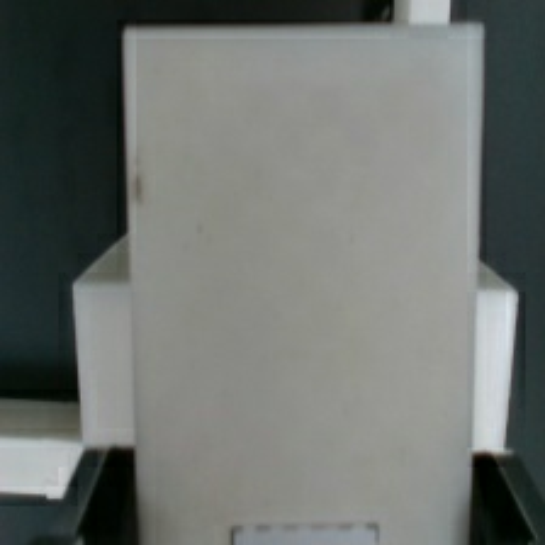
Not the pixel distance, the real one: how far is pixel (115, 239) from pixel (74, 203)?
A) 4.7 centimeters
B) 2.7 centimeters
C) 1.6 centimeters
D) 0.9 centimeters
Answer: B)
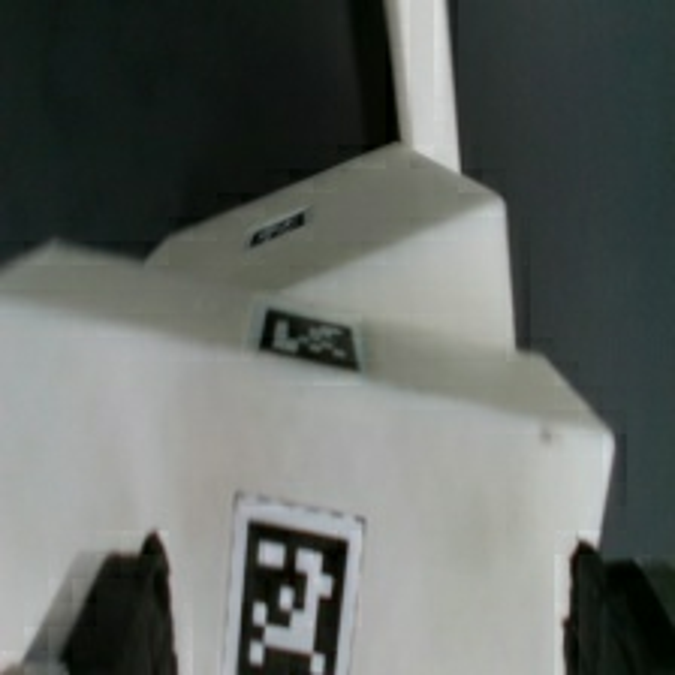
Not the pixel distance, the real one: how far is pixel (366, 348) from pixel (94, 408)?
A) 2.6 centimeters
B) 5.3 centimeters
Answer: B)
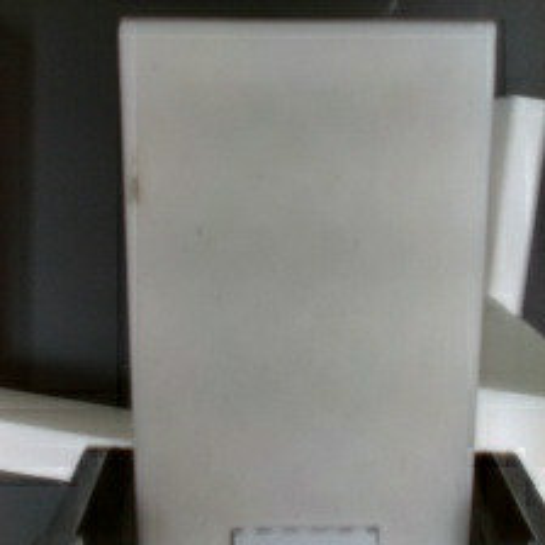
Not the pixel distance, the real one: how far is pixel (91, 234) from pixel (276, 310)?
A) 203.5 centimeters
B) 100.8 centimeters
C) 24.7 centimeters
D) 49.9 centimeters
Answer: C)
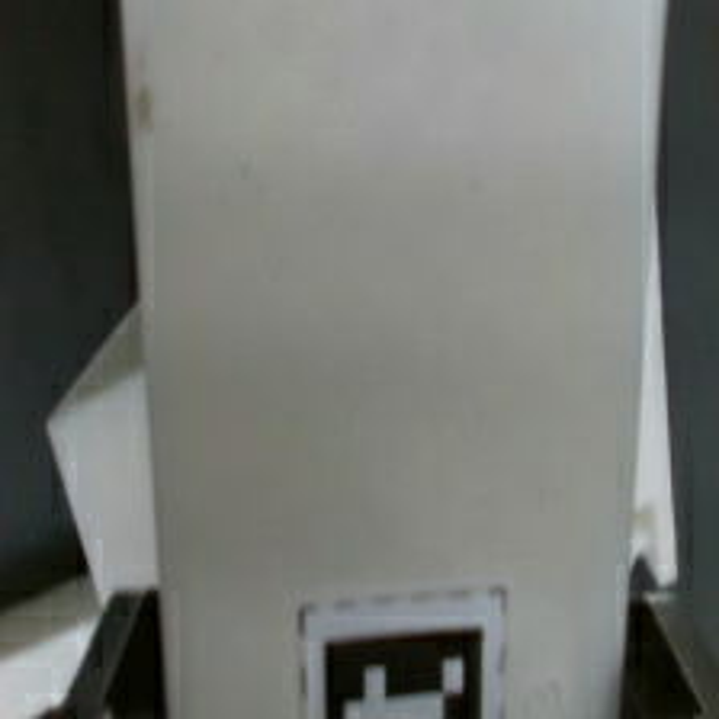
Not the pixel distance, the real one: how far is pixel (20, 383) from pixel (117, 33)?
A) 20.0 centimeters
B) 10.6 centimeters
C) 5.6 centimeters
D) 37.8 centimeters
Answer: B)
